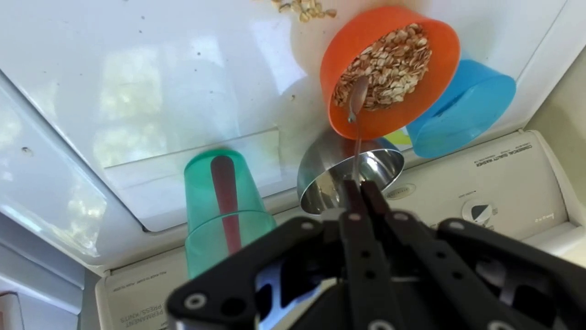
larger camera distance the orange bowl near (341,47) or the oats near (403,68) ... the oats
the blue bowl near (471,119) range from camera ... 40.0 centimeters
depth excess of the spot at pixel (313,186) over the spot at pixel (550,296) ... 27.5 centimeters
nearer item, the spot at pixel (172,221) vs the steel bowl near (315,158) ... the steel bowl near (315,158)
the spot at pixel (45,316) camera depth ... 44.8 centimeters
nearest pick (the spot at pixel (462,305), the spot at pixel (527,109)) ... the spot at pixel (462,305)
